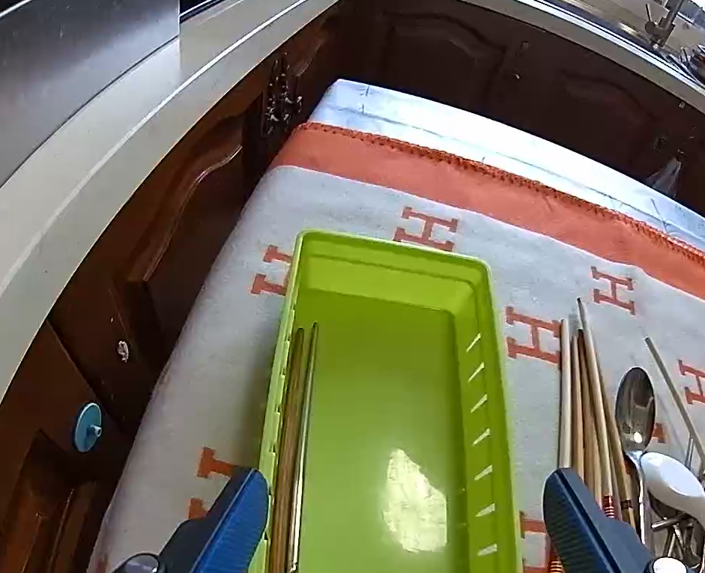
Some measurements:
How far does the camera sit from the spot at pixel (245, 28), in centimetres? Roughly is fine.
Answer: approx. 35 cm
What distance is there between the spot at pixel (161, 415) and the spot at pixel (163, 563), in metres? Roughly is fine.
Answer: approx. 0.18 m
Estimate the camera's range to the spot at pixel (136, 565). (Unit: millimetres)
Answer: approx. 70 mm
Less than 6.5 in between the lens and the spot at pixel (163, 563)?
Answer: yes
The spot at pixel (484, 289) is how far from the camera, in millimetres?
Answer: approx. 273 mm
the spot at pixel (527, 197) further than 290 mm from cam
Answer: yes
